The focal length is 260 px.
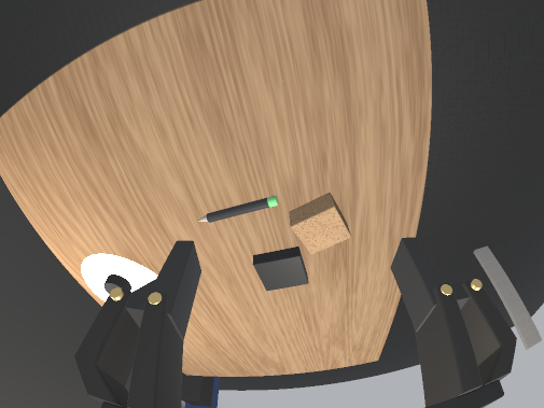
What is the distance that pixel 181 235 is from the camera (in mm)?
405

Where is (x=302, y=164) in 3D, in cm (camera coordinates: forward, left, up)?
(33.2, -3.8, 5.1)

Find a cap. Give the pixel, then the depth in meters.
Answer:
(116,282), 0.456 meters

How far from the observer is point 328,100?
0.282m

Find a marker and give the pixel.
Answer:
(240, 209)

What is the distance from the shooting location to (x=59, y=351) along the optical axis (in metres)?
0.416

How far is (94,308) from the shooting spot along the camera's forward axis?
1.914 ft

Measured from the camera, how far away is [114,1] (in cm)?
76.8

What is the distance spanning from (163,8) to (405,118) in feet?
3.544

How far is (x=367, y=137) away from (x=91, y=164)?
38.8 centimetres

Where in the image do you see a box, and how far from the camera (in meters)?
(319, 224), 0.347 meters

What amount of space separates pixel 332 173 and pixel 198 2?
0.866 ft

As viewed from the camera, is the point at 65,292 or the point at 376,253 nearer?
the point at 376,253

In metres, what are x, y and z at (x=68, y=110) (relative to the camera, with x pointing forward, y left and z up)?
(0.272, 0.280, 0.129)

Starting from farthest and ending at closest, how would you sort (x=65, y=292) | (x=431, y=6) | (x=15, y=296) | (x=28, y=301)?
(x=431, y=6) > (x=65, y=292) > (x=28, y=301) > (x=15, y=296)

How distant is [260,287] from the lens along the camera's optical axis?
0.486m

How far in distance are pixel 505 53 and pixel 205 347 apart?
188.8 centimetres

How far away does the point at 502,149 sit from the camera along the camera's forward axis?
1180 mm

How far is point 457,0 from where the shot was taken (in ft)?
2.429

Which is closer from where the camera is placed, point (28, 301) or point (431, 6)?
point (28, 301)
